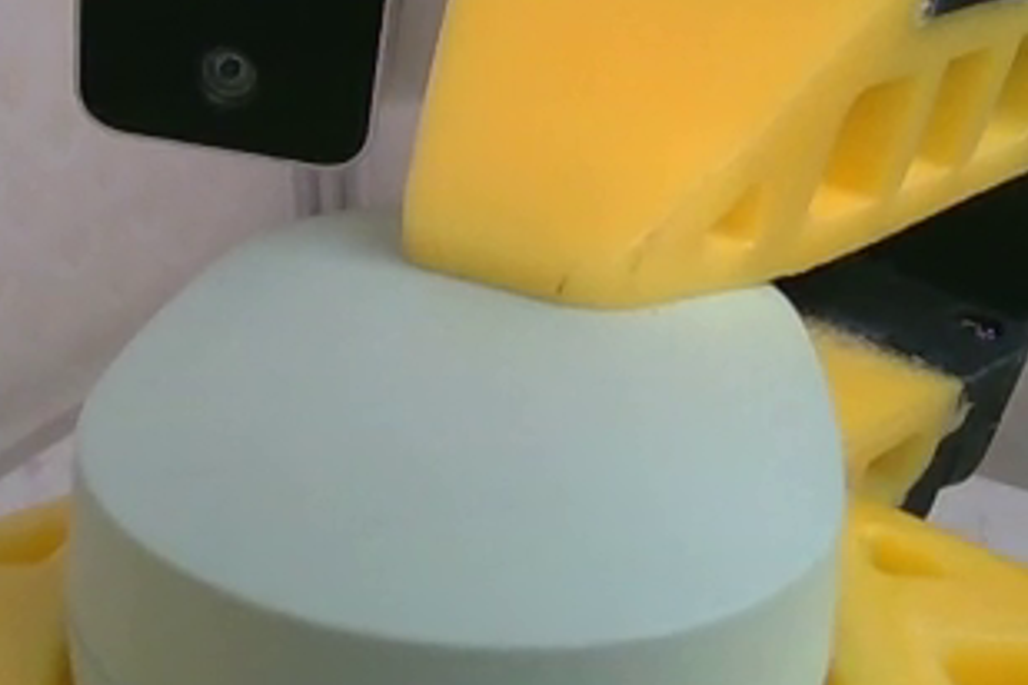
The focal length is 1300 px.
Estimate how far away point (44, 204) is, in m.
0.723
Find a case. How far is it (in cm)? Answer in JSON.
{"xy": [450, 580], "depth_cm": 6.0}
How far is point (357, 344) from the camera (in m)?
0.075
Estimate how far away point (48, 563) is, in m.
0.081
